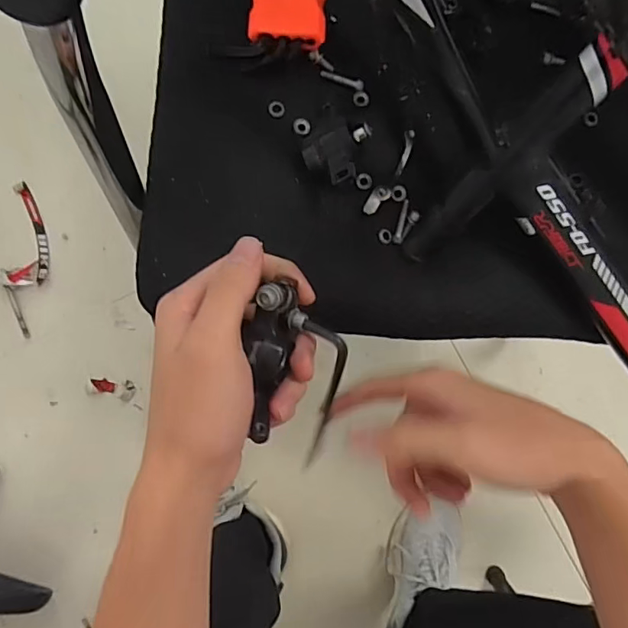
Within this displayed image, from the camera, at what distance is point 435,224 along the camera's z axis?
0.359m

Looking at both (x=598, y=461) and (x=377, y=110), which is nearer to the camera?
(x=598, y=461)

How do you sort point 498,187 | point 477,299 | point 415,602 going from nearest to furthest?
1. point 498,187
2. point 477,299
3. point 415,602

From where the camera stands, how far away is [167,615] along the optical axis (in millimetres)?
211

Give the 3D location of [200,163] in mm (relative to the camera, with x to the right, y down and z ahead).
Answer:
(-81, -107, 355)

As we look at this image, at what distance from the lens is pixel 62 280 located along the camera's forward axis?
31.03 inches

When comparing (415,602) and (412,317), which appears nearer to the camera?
(412,317)

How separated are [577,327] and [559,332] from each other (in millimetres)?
13

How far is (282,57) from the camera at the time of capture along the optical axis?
361 millimetres

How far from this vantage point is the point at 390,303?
1.234 feet

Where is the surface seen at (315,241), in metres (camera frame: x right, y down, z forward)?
(0.001, -0.053, 0.364)

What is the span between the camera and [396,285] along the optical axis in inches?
14.75

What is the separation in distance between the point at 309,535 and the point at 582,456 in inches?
24.32

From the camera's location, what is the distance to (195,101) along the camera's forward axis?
1.189ft

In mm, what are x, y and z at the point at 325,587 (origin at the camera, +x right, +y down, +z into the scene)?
(19, 425, 756)

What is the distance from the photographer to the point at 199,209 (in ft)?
1.150

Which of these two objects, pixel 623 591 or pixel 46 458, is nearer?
pixel 623 591

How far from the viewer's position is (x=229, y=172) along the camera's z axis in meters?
0.358

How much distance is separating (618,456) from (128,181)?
0.345m

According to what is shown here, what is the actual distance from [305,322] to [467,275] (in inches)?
6.73

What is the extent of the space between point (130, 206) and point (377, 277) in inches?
7.69

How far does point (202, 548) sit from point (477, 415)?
0.493ft

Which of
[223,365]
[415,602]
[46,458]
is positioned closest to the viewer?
[223,365]
